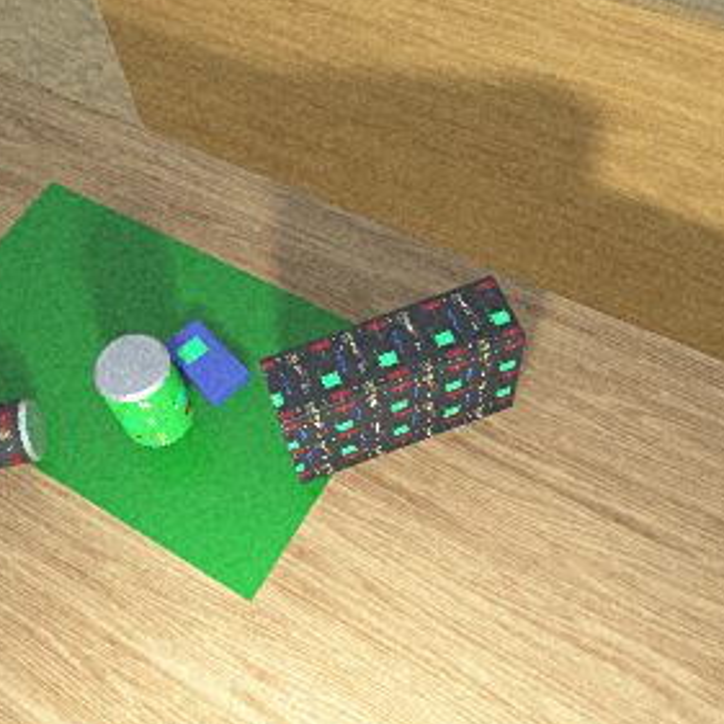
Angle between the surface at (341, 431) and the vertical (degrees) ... 0
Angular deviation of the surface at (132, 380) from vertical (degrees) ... 89
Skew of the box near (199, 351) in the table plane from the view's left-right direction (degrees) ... 48
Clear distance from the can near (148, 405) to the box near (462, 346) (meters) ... 0.091
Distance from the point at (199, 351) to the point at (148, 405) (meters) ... 0.124
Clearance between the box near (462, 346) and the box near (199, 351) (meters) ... 0.064
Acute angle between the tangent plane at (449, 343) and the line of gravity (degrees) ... 89
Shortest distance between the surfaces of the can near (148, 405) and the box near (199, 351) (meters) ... 0.011
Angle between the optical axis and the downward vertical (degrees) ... 29
